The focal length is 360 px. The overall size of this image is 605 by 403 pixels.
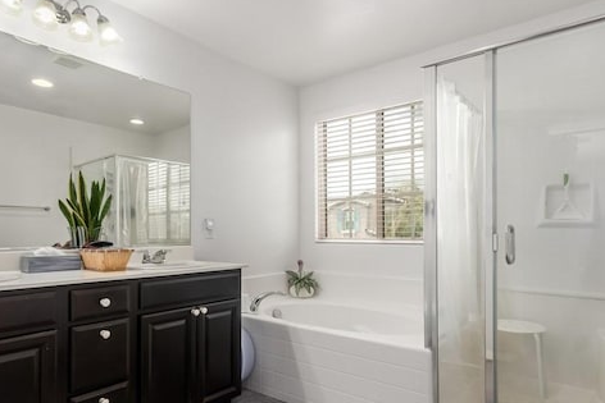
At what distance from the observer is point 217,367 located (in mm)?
1987

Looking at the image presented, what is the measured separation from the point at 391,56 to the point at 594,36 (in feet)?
4.19

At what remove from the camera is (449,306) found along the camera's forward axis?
6.29 ft

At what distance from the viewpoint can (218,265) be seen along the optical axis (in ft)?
6.98

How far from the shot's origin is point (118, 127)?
222 centimetres

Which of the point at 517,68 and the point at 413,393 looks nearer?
the point at 413,393

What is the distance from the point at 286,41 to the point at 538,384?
2.80m

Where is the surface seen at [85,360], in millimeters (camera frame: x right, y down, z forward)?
(-929, 679, 1433)

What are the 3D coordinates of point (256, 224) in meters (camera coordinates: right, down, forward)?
(-0.41, 0.21, 3.11)

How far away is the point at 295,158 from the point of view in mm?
3617

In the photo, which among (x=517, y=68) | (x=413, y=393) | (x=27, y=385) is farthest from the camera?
(x=517, y=68)

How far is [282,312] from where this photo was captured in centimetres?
294

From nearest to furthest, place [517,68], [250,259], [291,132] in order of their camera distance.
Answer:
[517,68]
[250,259]
[291,132]

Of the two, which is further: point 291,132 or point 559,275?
point 291,132

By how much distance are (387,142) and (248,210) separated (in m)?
1.35

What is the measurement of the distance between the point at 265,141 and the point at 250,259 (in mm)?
1074

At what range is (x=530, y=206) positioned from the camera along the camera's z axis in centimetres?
243

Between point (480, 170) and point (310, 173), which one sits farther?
point (310, 173)

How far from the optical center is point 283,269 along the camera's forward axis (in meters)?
3.37

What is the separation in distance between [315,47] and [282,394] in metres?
2.53

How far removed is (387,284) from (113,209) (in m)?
2.17

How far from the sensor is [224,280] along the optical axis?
2107mm

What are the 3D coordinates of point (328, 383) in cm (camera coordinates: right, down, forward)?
(15, 107, 205)
